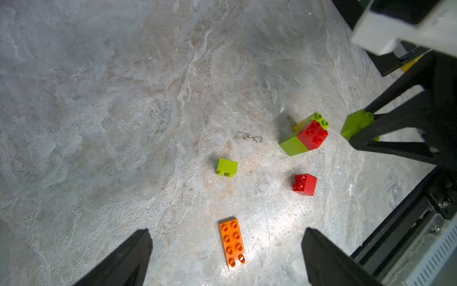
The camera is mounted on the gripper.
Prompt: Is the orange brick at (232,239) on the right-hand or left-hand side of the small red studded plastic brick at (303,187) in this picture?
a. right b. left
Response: b. left

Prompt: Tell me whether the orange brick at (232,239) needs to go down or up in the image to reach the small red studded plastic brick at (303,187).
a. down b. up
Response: b. up

